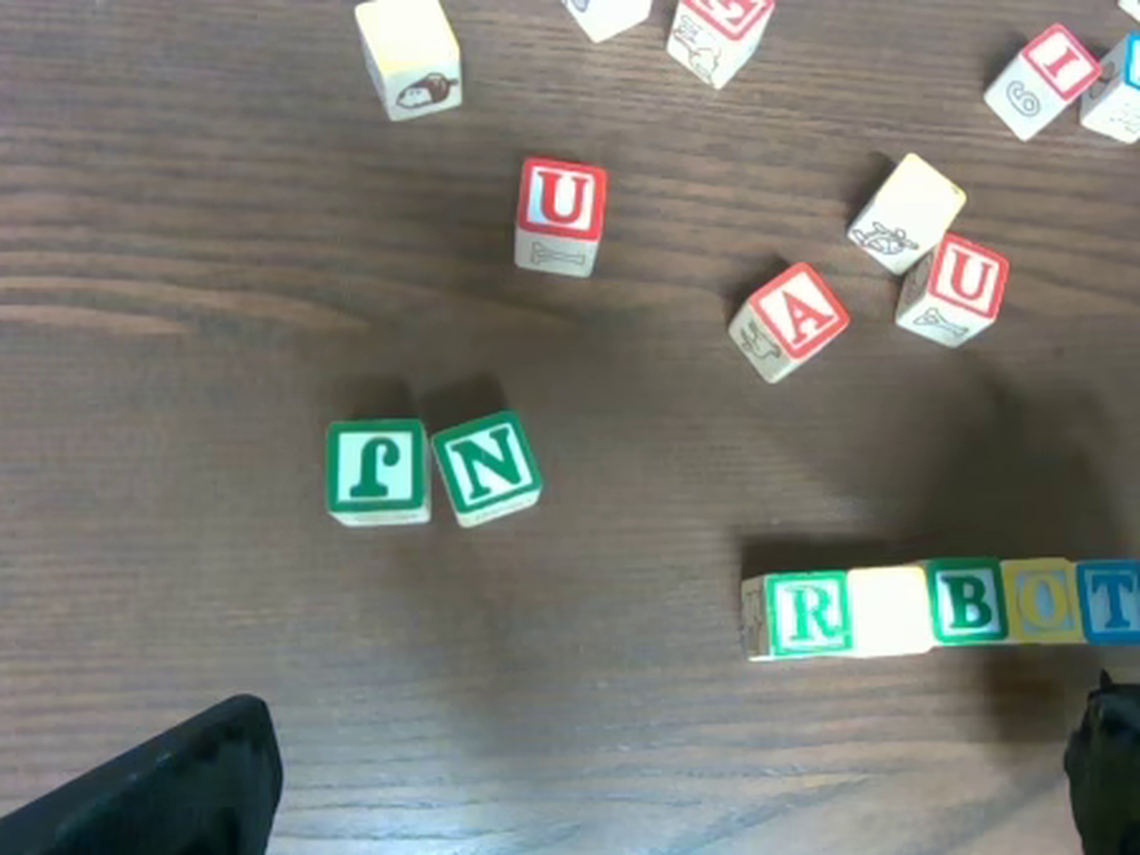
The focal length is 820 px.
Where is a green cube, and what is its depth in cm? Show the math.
Location: (377, 477)
Opposite edges: (378, 422), (378, 525)
Size in pixels = 525 − 422 = 103 px
Physical size ≈ 3.4 cm
Depth = focal length × physical size ÷ size in pixels = 820 × 3.4 ÷ 103 = 27.1 cm
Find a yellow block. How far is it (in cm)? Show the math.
Location: (1040, 581)
Opposite edges: (1038, 560), (1047, 643)
Size in pixels = √((1047 − 1038)² + (643 − 560)²) = 83 px
Physical size ≈ 2.9 cm
Depth = focal length × physical size ÷ size in pixels = 820 × 2.9 ÷ 83 = 28.7 cm
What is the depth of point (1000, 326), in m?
0.353
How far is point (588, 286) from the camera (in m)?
0.322
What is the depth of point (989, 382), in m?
0.347
